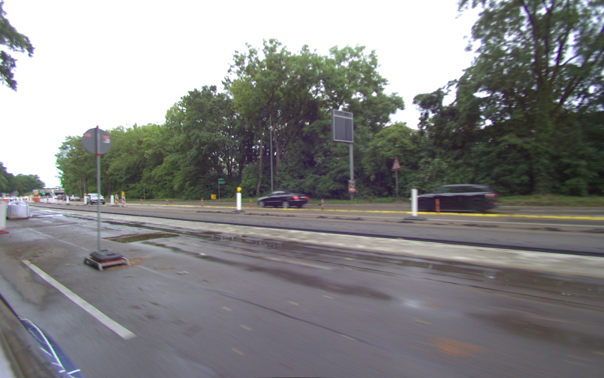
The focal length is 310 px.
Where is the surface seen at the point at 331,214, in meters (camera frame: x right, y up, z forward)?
(1.82, -1.36, 16.57)

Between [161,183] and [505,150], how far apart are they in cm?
4957

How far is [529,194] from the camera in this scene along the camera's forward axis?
1952 centimetres

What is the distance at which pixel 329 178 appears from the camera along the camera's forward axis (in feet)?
96.6

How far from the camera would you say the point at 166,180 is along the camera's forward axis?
5131cm

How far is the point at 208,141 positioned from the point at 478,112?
29.6 m

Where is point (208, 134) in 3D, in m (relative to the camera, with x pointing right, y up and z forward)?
(-10.76, 6.34, 37.96)

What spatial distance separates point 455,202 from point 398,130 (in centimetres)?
1119

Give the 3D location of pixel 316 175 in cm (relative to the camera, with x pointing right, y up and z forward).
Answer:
(182, 111, 2966)

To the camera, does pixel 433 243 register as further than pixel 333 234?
No

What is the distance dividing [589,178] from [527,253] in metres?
16.3

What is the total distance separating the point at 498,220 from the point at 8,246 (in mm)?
16287

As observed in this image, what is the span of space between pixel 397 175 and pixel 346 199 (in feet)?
16.4

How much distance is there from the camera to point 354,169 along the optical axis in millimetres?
28406

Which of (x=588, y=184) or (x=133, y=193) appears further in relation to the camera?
(x=133, y=193)

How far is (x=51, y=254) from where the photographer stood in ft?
25.9

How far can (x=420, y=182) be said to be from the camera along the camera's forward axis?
2370cm

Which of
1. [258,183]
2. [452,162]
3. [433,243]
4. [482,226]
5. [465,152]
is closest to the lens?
[433,243]

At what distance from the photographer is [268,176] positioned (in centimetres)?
3939

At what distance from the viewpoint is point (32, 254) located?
25.6 feet

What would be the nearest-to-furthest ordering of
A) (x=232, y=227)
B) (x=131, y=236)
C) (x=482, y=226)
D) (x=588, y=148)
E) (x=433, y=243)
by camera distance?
(x=433, y=243)
(x=482, y=226)
(x=131, y=236)
(x=232, y=227)
(x=588, y=148)

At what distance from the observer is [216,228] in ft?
42.6

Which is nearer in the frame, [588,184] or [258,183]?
[588,184]
